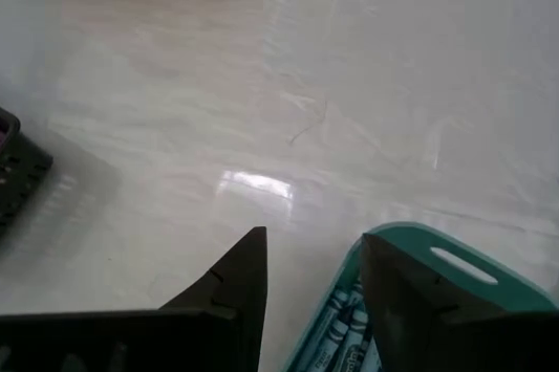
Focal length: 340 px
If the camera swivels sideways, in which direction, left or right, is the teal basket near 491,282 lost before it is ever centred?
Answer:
left
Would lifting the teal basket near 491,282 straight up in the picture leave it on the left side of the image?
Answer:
no
